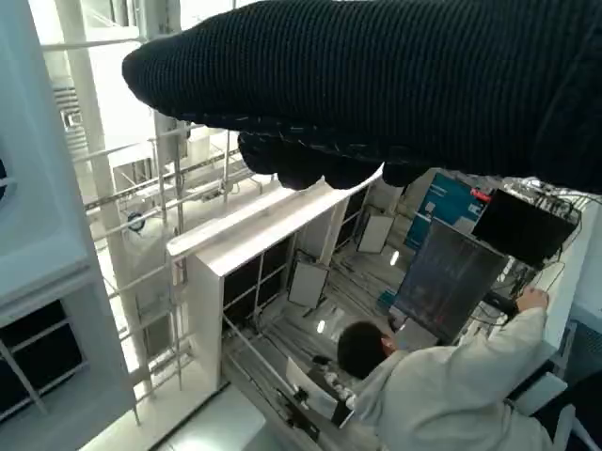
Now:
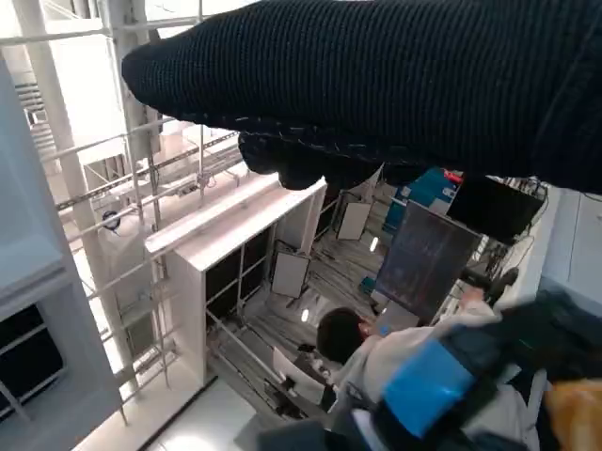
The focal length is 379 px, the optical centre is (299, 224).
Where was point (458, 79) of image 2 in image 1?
on the gripper
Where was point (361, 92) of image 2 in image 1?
on the gripper
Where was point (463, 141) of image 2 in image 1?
on the gripper
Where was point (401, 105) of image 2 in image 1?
on the gripper
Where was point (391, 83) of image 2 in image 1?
on the gripper
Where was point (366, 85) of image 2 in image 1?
on the gripper
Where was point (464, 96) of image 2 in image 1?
on the gripper
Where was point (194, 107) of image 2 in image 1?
on the gripper
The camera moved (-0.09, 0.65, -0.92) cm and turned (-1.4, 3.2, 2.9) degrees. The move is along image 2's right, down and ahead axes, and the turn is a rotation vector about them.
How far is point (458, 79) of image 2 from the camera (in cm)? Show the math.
Same point in image 1: it moves with the camera, so can't triangulate
Depth by eye ~ 6.0 cm
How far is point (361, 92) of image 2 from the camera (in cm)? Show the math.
Same point in image 1: it moves with the camera, so can't triangulate
Depth by eye ~ 6.8 cm
